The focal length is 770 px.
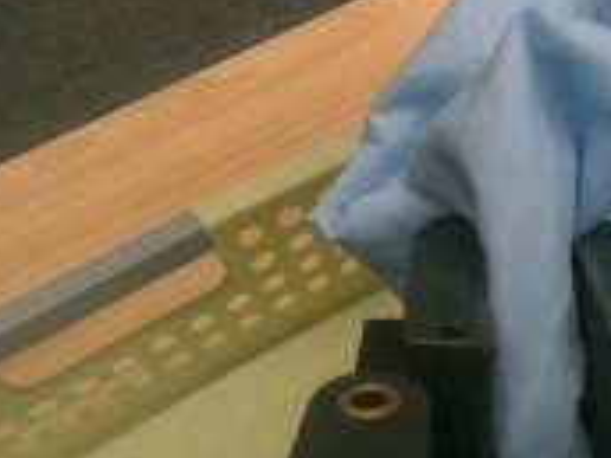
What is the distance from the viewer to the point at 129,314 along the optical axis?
32.0 centimetres

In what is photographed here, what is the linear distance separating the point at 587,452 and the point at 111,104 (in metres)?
1.200

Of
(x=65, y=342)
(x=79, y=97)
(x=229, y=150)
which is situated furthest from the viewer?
(x=79, y=97)

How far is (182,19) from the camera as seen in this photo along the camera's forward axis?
50.70 inches

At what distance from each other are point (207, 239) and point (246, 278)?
1.08 inches

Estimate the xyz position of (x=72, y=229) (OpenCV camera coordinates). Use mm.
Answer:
(-103, 0, 372)

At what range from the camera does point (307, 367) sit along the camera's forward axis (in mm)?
312

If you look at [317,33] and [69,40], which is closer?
[317,33]

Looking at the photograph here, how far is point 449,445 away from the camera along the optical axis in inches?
3.03

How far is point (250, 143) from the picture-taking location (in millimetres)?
378

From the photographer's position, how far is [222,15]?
1.280 metres

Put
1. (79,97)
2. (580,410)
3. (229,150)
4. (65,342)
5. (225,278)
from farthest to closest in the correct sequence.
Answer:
(79,97), (229,150), (65,342), (225,278), (580,410)

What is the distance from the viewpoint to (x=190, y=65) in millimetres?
1233

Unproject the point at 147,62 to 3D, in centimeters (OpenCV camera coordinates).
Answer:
(-23.7, -25.9, 125.3)

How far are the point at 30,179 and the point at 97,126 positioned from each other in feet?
0.131

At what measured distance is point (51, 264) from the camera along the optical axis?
14.33 inches

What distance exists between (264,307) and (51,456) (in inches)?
3.72

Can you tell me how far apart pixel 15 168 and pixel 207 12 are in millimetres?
949

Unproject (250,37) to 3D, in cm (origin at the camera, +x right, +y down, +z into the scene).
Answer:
(-8.0, -30.2, 124.4)

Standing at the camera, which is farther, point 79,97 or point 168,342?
point 79,97

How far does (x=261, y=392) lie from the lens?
311 millimetres

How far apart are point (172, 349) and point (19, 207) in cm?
13.4

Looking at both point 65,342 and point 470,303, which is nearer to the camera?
point 470,303
